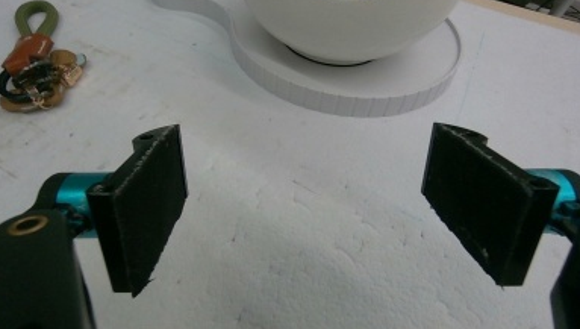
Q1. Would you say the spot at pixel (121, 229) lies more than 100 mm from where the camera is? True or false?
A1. false

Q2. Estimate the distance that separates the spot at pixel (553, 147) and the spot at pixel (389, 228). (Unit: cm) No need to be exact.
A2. Around 12 cm.

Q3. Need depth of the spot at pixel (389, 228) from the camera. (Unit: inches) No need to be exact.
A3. Around 6 in.

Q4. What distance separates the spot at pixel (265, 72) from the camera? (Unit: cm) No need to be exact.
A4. 20 cm or so.

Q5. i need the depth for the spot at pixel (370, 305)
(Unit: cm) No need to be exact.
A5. It's roughly 13 cm from the lens.

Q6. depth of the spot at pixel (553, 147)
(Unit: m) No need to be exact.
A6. I'd estimate 0.20 m.

